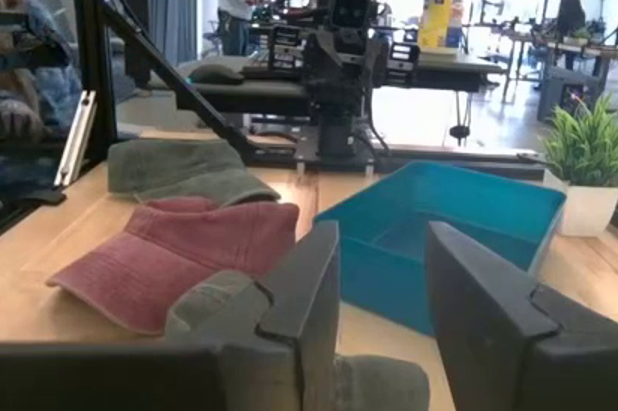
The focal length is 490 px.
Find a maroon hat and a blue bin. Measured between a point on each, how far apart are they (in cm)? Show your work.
Maroon hat: pixel (186, 239), depth ≈ 42.4 cm
Blue bin: pixel (503, 210), depth ≈ 58.6 cm
Difference across the image ≈ 32.9 cm
Depth difference = 58.6 - 42.4 = 16.2 cm
Distance = √(difference across the image² + depth difference²) = √(32.9² + 16.2²) = 36.7 cm
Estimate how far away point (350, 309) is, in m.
0.42
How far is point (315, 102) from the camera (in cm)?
76.5
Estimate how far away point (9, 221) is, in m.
0.54
